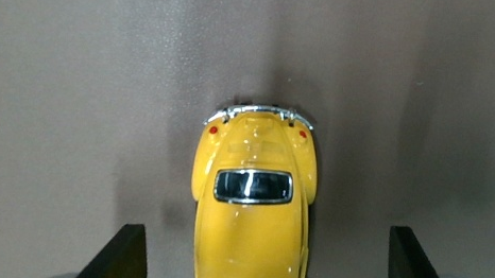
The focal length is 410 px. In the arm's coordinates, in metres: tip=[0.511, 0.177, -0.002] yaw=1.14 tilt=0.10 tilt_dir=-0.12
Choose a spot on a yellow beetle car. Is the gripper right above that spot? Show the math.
Yellow beetle car: at (253, 181)
Where the gripper would land: (269, 235)
Error right in the picture ≈ -0.004 m
Error up in the picture ≈ 0.033 m
Picture right, in the arm's axes = (cos(yaw), sin(yaw)) = (cos(1.14), sin(1.14)) = (0.418, 0.909)
Picture up, in the arm's axes = (-sin(yaw), cos(yaw)) = (-0.909, 0.418)
Move = error right * picture right + error up * picture up = -0.004 * (0.418, 0.909) + 0.033 * (-0.909, 0.418) = (-0.032, 0.010) m
New position = tip + move = (0.511, 0.177) + (-0.032, 0.010) = (0.479, 0.187) m
Distance to move = sqrt((-0.032)^2 + 0.010^2) = 0.034 m
Lined up (within 0.02 m)? 0.034 >= 0.02, so no
